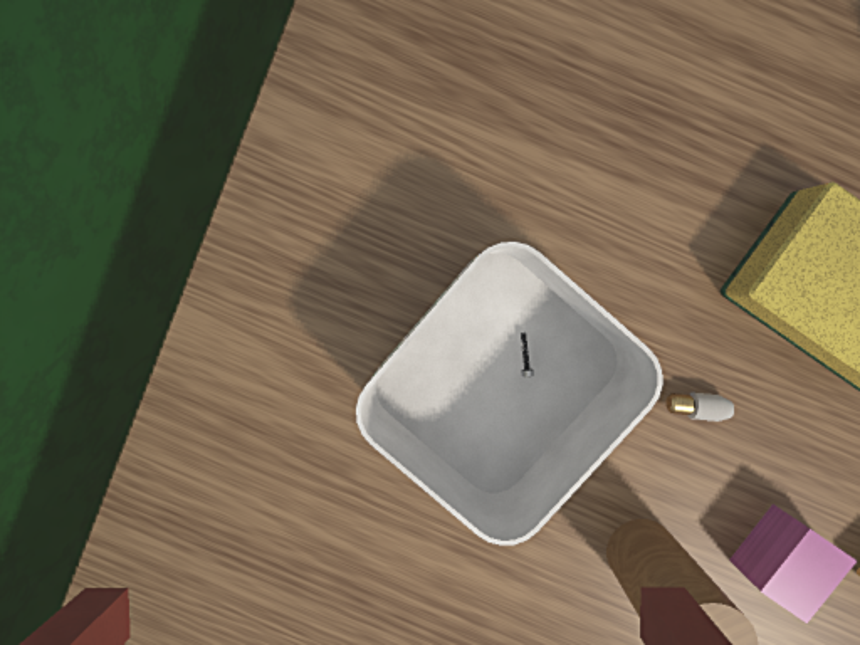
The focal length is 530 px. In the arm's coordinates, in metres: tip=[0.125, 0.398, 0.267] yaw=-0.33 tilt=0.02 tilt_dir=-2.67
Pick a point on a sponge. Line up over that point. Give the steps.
Sponge: at (808, 277)
Going straight down, the gripper lands at: (423, 385)
Gap right in the picture ≈ 0.210 m
Gap up in the picture ≈ 0.066 m
Picture right, in the arm's axes = (cos(yaw), sin(yaw)) = (cos(-0.33), sin(-0.33)) = (0.946, -0.324)
Picture up, in the arm's axes = (-sin(yaw), cos(yaw)) = (0.324, 0.946)
Move = gap right × picture right + gap up × picture up = 0.210 × (0.946, -0.324) + 0.066 × (0.324, 0.946) = (0.220, -0.006) m
Goal = tip + move = (0.125, 0.398) + (0.220, -0.006) = (0.345, 0.392) m
Distance to move = √(0.220² + (-0.006)²) = 0.220 m
Already lined up (within 0.02 m)? 0.220 ≥ 0.02, so no
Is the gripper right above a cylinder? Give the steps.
Cylinder: at (669, 565)
Going straight down, the gripper lands at: (423, 385)
Gap right in the picture ≈ 0.132 m
Gap up in the picture ≈ -0.086 m
Picture right, in the arm's axes = (cos(yaw), sin(yaw)) = (cos(-0.33), sin(-0.33)) = (0.946, -0.324)
Picture up, in the arm's axes = (-sin(yaw), cos(yaw)) = (0.324, 0.946)
Move = gap right × picture right + gap up × picture up = 0.132 × (0.946, -0.324) + (-0.086) × (0.324, 0.946) = (0.097, -0.124) m
Goal = tip + move = (0.125, 0.398) + (0.097, -0.124) = (0.222, 0.274) m
Distance to move = √(0.097² + (-0.124)²) = 0.157 m
Lined up (within 0.02 m)? 0.157 ≥ 0.02, so no
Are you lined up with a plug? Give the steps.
Plug: at (701, 405)
Going straight down, the gripper lands at: (423, 385)
Gap right in the picture ≈ 0.164 m
Gap up in the picture ≈ -0.009 m
Picture right, in the arm's axes = (cos(yaw), sin(yaw)) = (cos(-0.33), sin(-0.33)) = (0.946, -0.324)
Picture up, in the arm's axes = (-sin(yaw), cos(yaw)) = (0.324, 0.946)
Move = gap right × picture right + gap up × picture up = 0.164 × (0.946, -0.324) + (-0.009) × (0.324, 0.946) = (0.152, -0.062) m
Goal = tip + move = (0.125, 0.398) + (0.152, -0.062) = (0.277, 0.336) m
Distance to move = √(0.152² + (-0.062)²) = 0.164 m
Lined up (within 0.02 m)? 0.164 ≥ 0.02, so no
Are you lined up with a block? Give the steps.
Block: at (791, 563)
Going straight down, the gripper lands at: (423, 385)
Gap right in the picture ≈ 0.209 m
Gap up in the picture ≈ -0.095 m
Picture right, in the arm's axes = (cos(yaw), sin(yaw)) = (cos(-0.33), sin(-0.33)) = (0.946, -0.324)
Picture up, in the arm's axes = (-sin(yaw), cos(yaw)) = (0.324, 0.946)
Move = gap right × picture right + gap up × picture up = 0.209 × (0.946, -0.324) + (-0.095) × (0.324, 0.946) = (0.167, -0.158) m
Goal = tip + move = (0.125, 0.398) + (0.167, -0.158) = (0.292, 0.240) m
Distance to move = √(0.167² + (-0.158)²) = 0.230 m
Lined up (within 0.02 m)? 0.230 ≥ 0.02, so no
